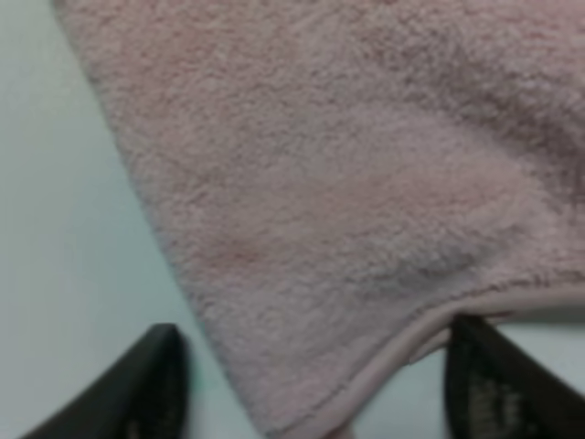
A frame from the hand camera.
How far do I need to slide sideways to line up with the towel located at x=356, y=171? Use a full sentence. The left/right displacement of the towel relative to the tool tip is 8 mm right.
